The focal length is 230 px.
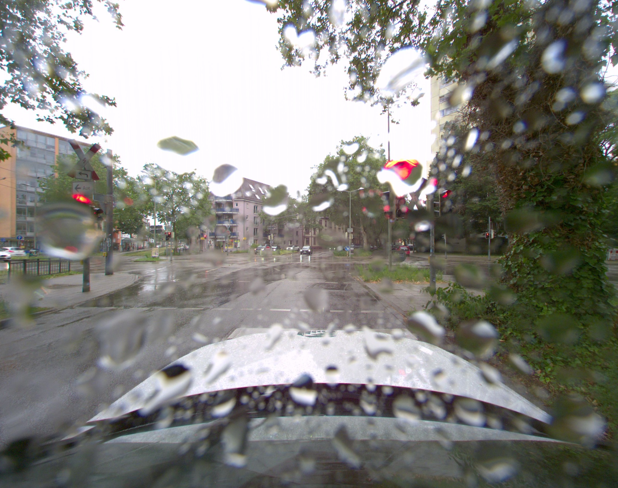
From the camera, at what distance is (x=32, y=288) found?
8.56m

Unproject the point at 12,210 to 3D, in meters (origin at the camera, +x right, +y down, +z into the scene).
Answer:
(-53.54, -5.57, 41.13)

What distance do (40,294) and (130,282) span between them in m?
2.56

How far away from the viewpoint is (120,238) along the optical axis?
26.9 feet

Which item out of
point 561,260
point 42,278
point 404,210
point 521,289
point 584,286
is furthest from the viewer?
point 561,260

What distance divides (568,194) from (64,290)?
38.2m

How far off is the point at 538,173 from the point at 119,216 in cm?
3426

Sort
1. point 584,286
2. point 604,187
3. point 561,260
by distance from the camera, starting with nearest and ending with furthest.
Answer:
point 584,286, point 561,260, point 604,187

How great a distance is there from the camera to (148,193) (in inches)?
1235

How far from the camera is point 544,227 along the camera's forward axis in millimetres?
24439

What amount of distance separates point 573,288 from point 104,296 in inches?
622

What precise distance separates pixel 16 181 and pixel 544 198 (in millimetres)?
78920

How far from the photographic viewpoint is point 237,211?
53.4m

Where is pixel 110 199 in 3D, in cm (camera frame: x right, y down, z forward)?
(-712, -152, 813)

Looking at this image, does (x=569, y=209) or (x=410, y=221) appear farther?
(x=569, y=209)

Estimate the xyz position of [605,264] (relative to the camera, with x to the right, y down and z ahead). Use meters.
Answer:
(26.50, 1.98, 21.01)

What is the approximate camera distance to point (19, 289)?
8504 mm

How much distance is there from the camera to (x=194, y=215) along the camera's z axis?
34.4 meters

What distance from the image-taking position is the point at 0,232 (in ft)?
142

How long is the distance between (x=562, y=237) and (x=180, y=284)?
47.6 meters

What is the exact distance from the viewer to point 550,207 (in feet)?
76.5

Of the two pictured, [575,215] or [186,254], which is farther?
[186,254]

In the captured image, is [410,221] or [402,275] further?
[402,275]
